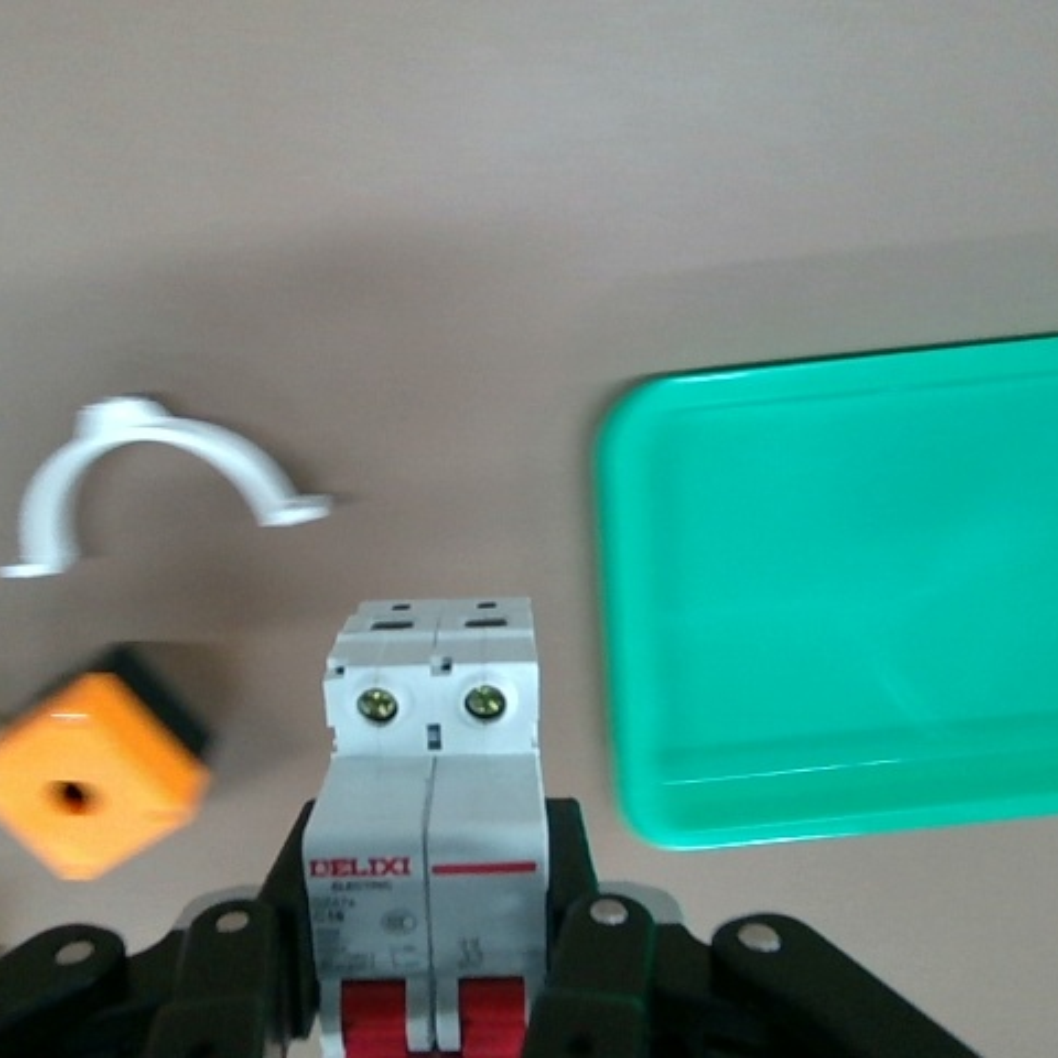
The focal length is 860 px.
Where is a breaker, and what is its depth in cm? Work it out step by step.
Pixel: (426, 836)
Edges: (307, 827), (545, 827)
Apparent size = 545 - 307 = 238 px
Physical size ≈ 3.6 cm
Depth = focal length · physical size / apparent size = 860 · 3.6 / 238 = 13.0 cm
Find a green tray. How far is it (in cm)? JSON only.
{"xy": [900, 574], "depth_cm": 43.6}
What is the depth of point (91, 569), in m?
0.427
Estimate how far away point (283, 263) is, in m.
0.373
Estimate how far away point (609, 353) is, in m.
0.392
